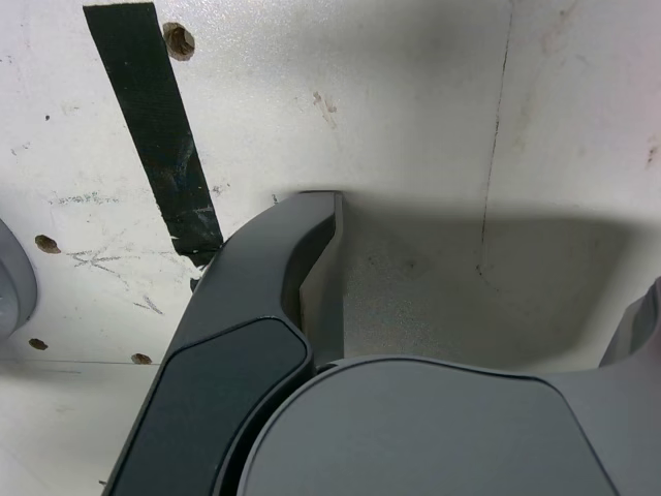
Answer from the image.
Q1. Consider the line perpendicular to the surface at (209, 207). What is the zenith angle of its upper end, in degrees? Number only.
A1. 0

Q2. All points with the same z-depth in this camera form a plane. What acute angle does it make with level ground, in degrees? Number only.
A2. 36

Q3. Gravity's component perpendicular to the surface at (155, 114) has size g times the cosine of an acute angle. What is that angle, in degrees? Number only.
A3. 1

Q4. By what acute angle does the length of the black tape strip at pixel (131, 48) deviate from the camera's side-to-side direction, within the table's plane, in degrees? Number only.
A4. 84

